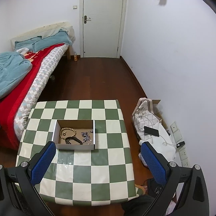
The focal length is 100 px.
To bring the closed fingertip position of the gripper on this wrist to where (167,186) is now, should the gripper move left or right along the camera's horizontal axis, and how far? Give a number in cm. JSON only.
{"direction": "right", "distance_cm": 5.4}

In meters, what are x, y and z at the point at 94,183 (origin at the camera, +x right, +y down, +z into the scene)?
(-0.049, 0.305, 0.327)

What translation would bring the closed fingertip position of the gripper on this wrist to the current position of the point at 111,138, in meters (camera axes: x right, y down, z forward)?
(0.031, 0.102, 0.353)

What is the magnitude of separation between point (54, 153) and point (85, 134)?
1.249ft

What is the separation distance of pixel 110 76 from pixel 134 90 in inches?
18.62

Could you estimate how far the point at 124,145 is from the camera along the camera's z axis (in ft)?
1.508

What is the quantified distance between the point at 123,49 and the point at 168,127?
1.859 metres

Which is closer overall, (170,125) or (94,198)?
(94,198)

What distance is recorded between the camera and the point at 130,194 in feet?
0.998

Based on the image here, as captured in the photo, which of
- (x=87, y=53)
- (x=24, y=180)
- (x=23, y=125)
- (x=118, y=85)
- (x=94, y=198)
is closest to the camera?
(x=24, y=180)

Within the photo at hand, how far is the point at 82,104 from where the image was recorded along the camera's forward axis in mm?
601

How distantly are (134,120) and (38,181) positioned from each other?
0.896m

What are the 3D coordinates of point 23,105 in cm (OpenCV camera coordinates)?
(-56.0, -2.2, 51.1)

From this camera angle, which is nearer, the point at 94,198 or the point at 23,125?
the point at 94,198

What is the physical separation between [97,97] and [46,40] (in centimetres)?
157.5

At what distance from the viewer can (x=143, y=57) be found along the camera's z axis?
1.261 metres

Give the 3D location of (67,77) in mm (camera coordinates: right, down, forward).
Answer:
(-648, -504, 1535)

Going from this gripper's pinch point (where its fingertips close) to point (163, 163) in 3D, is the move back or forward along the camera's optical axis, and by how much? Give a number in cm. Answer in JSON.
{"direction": "back", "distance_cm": 5.6}

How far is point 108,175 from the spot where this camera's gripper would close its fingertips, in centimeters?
33.1

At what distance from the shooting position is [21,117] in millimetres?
466

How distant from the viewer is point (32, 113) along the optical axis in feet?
1.665

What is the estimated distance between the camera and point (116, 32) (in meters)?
1.768

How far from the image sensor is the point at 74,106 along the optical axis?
0.584 m

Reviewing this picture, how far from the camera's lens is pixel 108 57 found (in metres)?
2.263

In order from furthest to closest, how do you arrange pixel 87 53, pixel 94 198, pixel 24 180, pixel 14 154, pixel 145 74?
pixel 87 53, pixel 145 74, pixel 14 154, pixel 94 198, pixel 24 180

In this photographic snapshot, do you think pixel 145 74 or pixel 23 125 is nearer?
pixel 23 125

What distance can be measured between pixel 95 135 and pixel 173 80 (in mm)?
822
